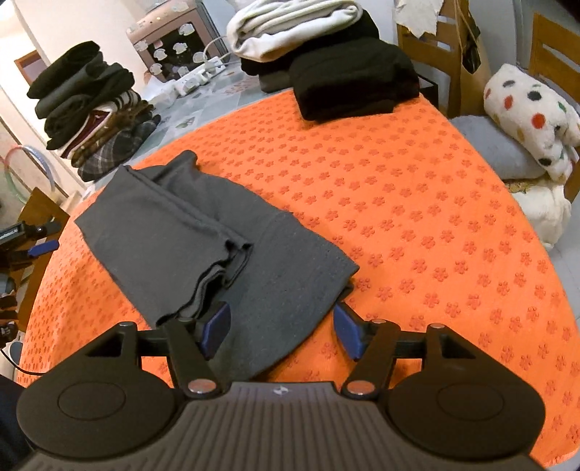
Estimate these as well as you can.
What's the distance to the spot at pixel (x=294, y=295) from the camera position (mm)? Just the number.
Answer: 183
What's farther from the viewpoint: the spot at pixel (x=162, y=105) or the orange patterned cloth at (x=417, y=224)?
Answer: spot at pixel (x=162, y=105)
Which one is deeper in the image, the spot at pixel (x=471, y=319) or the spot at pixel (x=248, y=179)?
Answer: spot at pixel (x=248, y=179)
